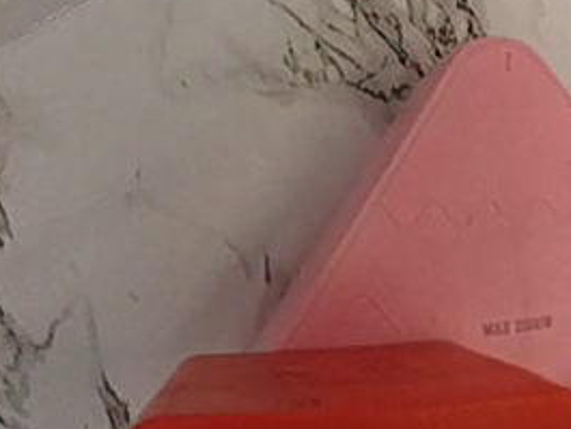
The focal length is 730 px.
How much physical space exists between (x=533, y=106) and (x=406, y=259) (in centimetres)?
4.4

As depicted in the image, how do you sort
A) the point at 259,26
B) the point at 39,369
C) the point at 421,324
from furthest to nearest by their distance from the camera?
the point at 259,26 → the point at 39,369 → the point at 421,324

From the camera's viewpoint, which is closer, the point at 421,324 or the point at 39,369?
the point at 421,324

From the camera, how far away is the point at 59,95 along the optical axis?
176 millimetres

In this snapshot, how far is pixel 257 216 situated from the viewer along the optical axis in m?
0.184

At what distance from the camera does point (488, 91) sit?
147 mm

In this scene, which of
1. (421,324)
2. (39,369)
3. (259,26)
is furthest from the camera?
(259,26)

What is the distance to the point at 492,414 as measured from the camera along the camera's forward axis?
81 millimetres

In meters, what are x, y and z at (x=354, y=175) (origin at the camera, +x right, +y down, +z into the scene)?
(0.018, -0.010, 0.192)

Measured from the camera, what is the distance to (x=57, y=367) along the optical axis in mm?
167

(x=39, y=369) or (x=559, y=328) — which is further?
(x=39, y=369)

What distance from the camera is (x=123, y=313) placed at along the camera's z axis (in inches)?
6.79

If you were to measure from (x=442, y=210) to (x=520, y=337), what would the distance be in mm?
30

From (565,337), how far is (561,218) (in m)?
0.025

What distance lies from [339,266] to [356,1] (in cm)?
9.4

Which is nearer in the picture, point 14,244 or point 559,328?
point 559,328

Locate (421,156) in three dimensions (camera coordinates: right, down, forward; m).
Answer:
(0.027, -0.012, 0.144)

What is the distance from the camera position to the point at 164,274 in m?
0.176

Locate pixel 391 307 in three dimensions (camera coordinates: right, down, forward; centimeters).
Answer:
(2.0, 1.8, 13.9)

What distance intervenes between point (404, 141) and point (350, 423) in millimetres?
77

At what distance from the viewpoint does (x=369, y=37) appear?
200 mm

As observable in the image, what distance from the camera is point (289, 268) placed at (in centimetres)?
18.4

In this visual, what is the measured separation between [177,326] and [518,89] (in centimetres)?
9.7
